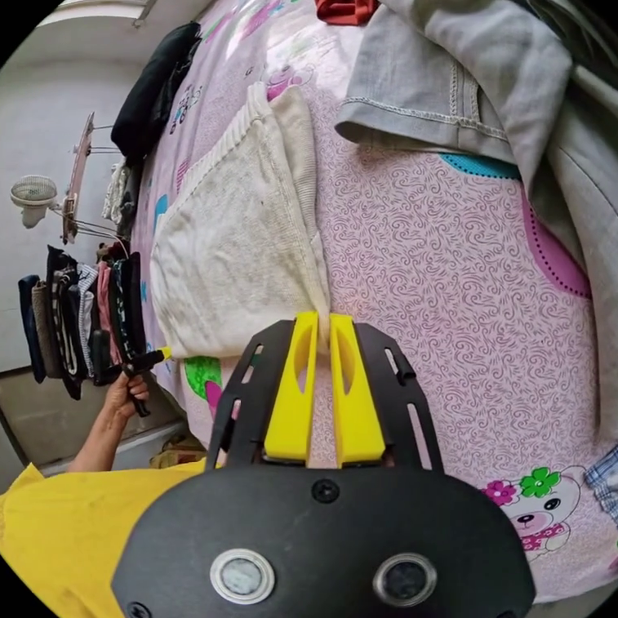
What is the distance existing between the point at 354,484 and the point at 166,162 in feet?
2.454

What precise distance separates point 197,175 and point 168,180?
1.017ft

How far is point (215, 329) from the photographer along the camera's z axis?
256 mm

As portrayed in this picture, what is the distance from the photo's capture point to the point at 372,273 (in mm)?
160

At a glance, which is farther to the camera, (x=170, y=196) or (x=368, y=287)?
(x=170, y=196)

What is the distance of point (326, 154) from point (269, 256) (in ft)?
0.340

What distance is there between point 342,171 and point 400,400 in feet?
0.567

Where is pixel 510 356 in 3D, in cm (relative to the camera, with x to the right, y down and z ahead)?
(12.3, 2.9, 10.4)

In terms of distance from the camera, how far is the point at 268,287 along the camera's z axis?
20.1cm

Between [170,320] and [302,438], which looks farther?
[170,320]

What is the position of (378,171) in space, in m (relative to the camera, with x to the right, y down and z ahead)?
(0.050, -0.103, 0.147)

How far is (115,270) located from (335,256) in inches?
33.59

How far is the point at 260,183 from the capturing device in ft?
0.610

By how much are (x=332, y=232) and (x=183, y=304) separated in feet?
0.814

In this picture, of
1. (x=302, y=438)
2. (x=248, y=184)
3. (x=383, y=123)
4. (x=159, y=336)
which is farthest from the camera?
(x=159, y=336)

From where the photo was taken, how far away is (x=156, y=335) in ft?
1.953

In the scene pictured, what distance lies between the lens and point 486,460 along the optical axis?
111mm

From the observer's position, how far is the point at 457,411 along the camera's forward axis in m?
0.128

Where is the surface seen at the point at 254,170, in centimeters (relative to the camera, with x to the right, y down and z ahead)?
(-5.3, -13.0, 19.0)

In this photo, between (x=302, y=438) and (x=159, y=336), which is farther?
(x=159, y=336)

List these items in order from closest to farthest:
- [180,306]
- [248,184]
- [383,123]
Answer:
[383,123] < [248,184] < [180,306]

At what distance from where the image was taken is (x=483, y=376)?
116 millimetres

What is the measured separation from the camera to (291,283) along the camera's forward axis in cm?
18.9
